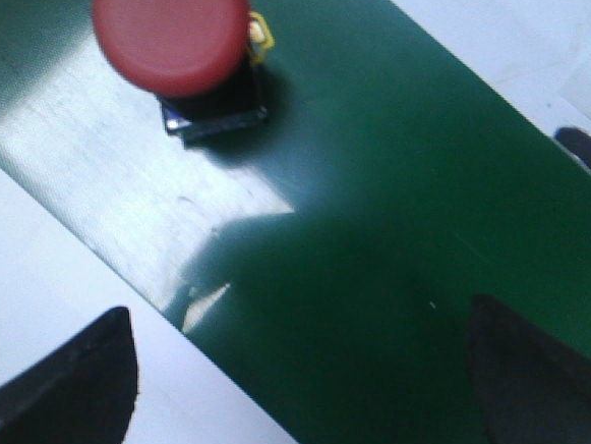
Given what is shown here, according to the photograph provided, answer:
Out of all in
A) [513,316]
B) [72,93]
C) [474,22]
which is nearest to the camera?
[513,316]

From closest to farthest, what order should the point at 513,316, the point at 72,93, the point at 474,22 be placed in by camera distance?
the point at 513,316 → the point at 72,93 → the point at 474,22

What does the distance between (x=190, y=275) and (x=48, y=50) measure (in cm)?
10.0

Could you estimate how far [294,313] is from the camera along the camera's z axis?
189 mm

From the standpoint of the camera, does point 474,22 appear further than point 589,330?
Yes

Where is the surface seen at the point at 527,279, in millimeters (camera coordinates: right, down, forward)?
(88, 22, 192)

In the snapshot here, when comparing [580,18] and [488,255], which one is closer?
[488,255]

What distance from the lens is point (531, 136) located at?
0.631ft

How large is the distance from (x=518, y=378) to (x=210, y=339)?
0.12m

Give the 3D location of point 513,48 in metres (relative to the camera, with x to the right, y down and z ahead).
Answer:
(0.115, -0.092, 0.264)

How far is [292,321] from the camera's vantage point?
189mm

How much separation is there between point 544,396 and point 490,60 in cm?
22.1

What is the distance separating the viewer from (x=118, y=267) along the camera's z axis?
0.19 metres

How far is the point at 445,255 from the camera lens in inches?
7.53

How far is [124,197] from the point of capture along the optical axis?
0.615 feet

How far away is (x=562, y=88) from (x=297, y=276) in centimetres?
18.3

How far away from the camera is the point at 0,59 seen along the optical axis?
187 millimetres

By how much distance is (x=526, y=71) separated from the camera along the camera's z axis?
0.26 metres

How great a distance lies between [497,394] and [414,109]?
0.389 feet

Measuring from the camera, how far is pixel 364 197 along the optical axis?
0.625 feet

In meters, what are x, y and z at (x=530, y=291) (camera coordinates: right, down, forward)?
(0.089, 0.026, 0.192)

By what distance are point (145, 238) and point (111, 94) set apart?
0.184 feet

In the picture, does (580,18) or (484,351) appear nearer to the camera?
(484,351)
